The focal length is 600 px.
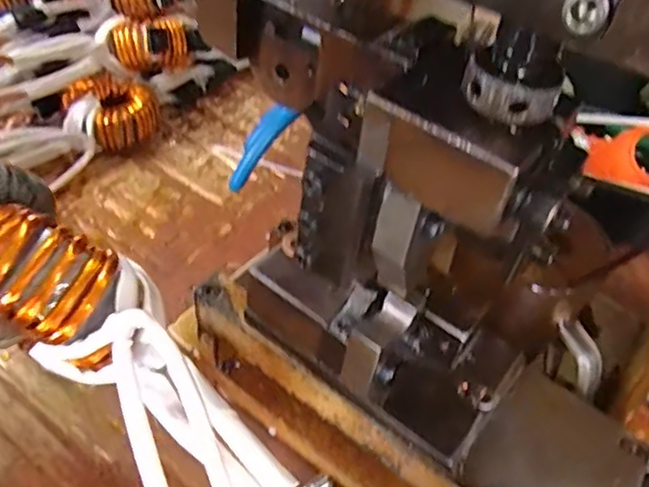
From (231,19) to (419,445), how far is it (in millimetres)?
214

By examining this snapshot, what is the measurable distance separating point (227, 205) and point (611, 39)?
0.400 meters

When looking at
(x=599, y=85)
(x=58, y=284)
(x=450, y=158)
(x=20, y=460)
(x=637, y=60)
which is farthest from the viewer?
(x=599, y=85)

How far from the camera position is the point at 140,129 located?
53.6 cm

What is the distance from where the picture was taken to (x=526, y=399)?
12.37 inches

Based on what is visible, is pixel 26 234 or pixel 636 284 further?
pixel 636 284

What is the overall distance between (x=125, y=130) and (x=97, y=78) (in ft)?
0.178

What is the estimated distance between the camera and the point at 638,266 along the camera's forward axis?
19.93 inches

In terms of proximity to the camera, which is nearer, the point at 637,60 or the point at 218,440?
the point at 637,60

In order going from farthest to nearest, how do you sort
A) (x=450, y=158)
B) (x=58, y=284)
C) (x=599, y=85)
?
(x=599, y=85) > (x=58, y=284) > (x=450, y=158)

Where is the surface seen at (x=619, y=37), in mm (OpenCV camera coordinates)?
(72, -51, 146)

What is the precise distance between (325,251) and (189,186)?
1.030ft

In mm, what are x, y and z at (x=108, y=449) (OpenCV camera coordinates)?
(-131, 125, 362)

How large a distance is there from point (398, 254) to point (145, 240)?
0.305 metres

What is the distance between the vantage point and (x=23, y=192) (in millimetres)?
229

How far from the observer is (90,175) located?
51.8 cm

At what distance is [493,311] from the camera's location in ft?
1.105

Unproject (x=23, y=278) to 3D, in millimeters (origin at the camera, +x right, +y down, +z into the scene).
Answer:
(-103, 12, 205)

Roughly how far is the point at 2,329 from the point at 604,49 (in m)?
0.217

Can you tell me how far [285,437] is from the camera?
0.365 meters

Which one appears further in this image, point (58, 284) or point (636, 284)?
point (636, 284)

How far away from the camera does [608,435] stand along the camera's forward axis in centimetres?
30.7

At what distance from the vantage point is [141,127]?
1.764 ft
